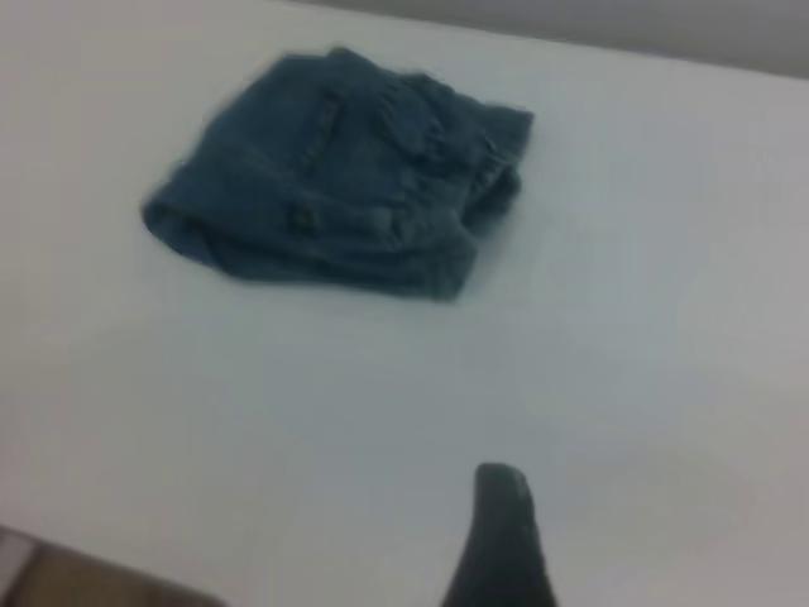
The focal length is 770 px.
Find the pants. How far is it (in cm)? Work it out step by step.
Location: (341, 177)
Opposite edges: (203, 134), (485, 228)
Span in the image = sqrt((485 - 203)^2 + (228 - 134)^2) = 297 px
True span ≈ 24.4 cm
Distance = focal length * true span / span in the image = 770 * 24.4 / 297 = 63.3 cm
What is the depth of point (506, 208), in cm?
60.0
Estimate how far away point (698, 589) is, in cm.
44.8
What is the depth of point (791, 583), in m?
0.448
